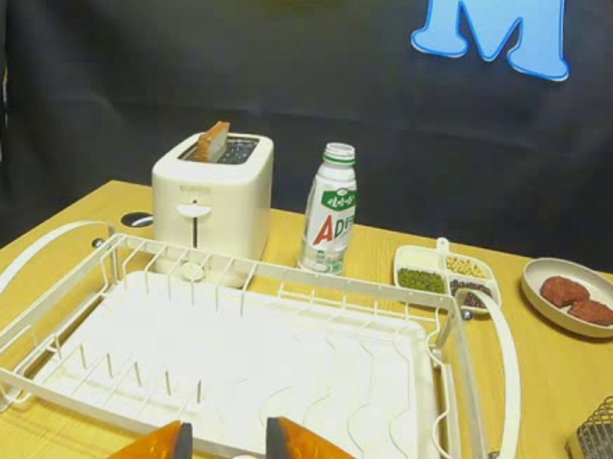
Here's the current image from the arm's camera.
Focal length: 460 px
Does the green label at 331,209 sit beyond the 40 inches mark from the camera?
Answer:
no
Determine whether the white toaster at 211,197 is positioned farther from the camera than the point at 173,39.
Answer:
no
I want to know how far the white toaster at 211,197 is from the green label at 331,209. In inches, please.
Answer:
5.5
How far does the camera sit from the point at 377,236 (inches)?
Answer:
29.0
